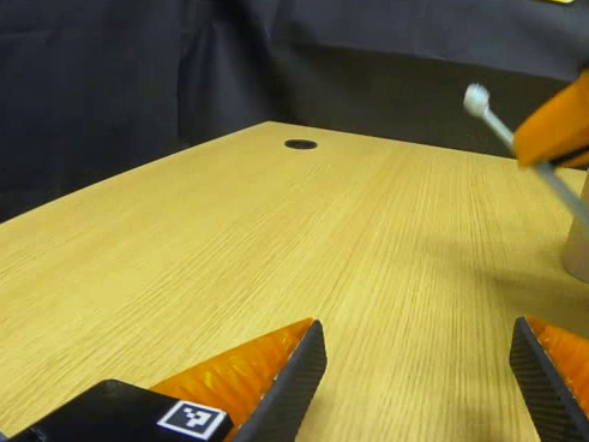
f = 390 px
Input: How far back from the lens is the surface at (97, 202) in cm? Format: JSON
Output: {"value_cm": 35.4}
Input: Say the depth of the surface at (188, 178). Use cm. Format: JSON
Output: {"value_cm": 42.7}
Input: Can you estimate how far the surface at (97, 202) is from the surface at (324, 261) in cm? Format: JSON
Output: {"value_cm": 24.1}
Input: Determine the distance from the surface at (439, 127) to the surface at (227, 211). Use cm. Format: JSON
Output: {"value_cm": 44.2}
Input: Tell me if the surface at (439, 127) is nearer to the camera than 45 cm. Format: JSON
Output: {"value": false}
Input: What depth would a depth sensor at the camera report for the surface at (168, 407) in cm? Format: JSON
Output: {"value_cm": 8.9}
